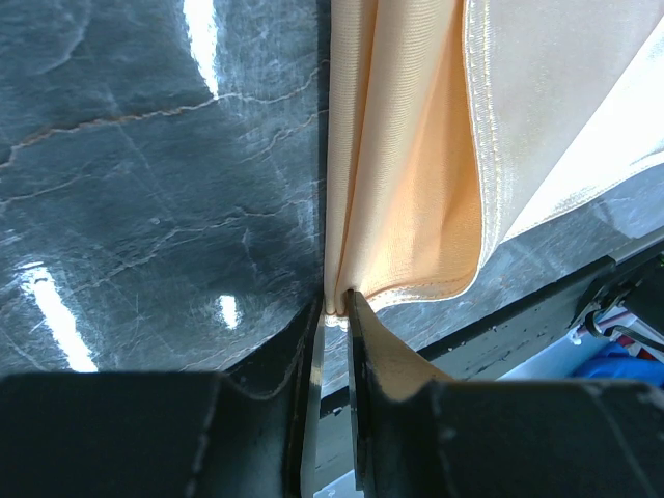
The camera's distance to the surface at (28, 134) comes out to 2.8 inches.
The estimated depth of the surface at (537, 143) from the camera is 6.2 inches.
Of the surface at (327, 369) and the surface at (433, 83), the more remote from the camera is the surface at (327, 369).
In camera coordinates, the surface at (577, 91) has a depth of 5.9 inches.
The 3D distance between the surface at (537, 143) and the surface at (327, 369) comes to 5.2 inches.
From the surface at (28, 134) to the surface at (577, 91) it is 6.6 inches.
